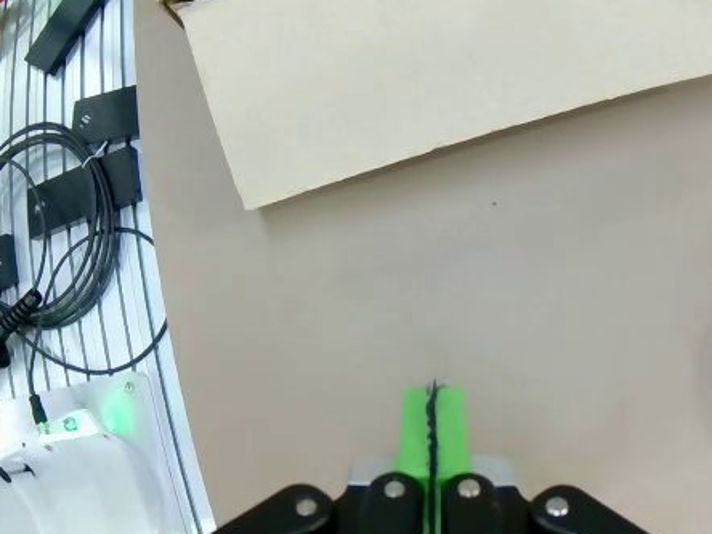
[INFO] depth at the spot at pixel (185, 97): 41.7 cm
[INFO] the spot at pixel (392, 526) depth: 9.4 cm
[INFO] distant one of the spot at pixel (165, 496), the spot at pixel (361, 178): the spot at pixel (165, 496)
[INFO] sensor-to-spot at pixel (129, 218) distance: 56.7 cm
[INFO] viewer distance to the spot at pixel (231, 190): 39.8 cm
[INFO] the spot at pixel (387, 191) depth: 37.7 cm
